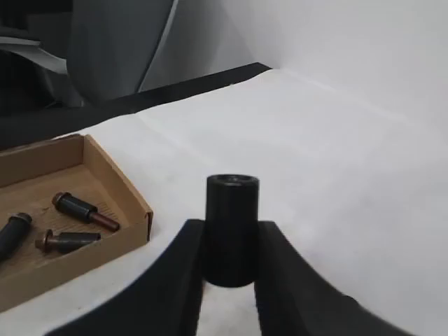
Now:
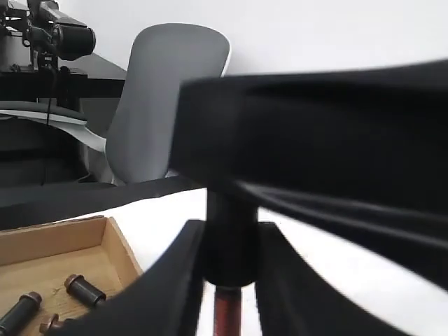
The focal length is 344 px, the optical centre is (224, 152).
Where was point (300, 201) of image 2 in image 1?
moved
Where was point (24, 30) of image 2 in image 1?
out of view
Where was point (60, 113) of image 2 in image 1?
[8, 34]
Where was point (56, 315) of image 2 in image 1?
[50, 230]
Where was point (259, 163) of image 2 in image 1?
moved
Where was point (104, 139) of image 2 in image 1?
[64, 60]
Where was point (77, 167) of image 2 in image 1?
[41, 95]
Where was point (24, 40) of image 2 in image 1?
out of view
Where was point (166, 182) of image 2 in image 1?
[140, 97]
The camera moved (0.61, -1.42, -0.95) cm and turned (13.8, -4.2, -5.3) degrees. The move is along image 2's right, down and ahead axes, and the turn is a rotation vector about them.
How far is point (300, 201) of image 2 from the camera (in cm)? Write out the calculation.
Match in image 1: it moved, so can't triangulate
Depth by eye ~ 6.7 cm
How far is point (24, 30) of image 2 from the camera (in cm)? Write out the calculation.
Match in image 1: out of view, so can't triangulate
Depth by eye ~ 111.0 cm
